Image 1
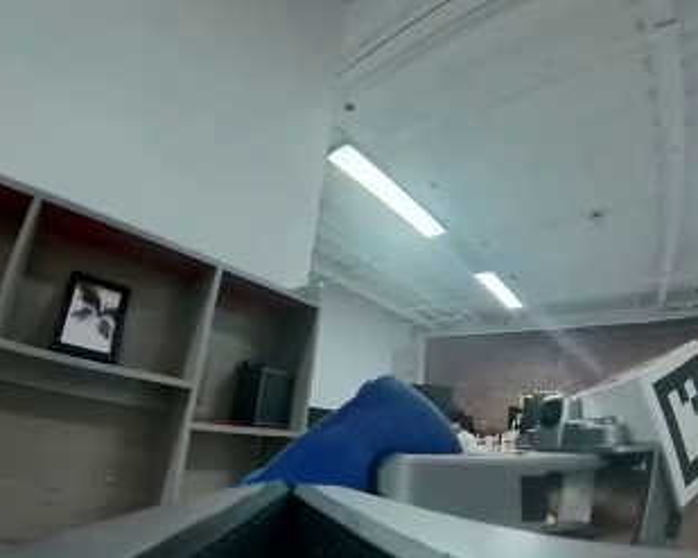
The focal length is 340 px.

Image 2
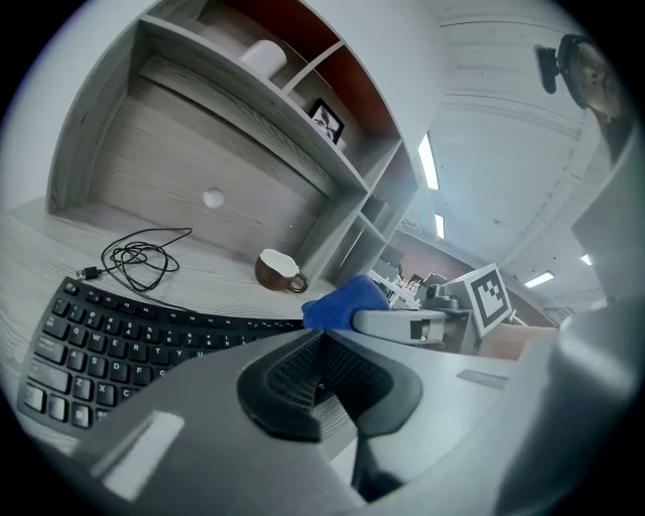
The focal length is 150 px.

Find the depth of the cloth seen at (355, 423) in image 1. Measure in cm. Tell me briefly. 16 cm from the camera.
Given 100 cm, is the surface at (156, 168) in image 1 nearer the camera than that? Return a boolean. true
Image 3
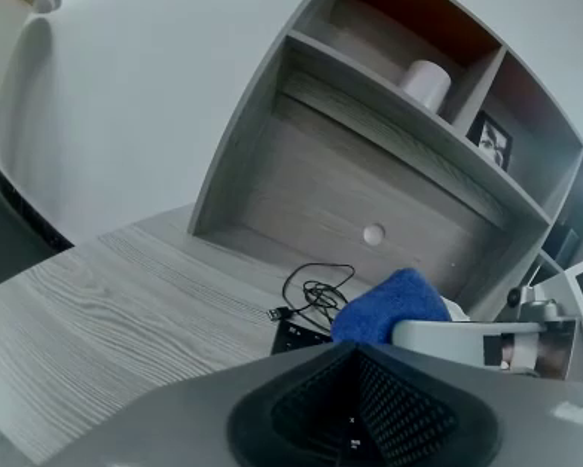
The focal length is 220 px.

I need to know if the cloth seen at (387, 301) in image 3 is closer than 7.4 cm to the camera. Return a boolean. false
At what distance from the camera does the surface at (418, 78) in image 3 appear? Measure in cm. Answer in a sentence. The surface at (418, 78) in image 3 sits about 28 cm away.
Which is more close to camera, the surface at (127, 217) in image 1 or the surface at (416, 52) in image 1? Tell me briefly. The surface at (127, 217) in image 1, it seems.
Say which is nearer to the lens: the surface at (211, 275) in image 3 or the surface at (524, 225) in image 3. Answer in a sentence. The surface at (211, 275) in image 3 is closest.
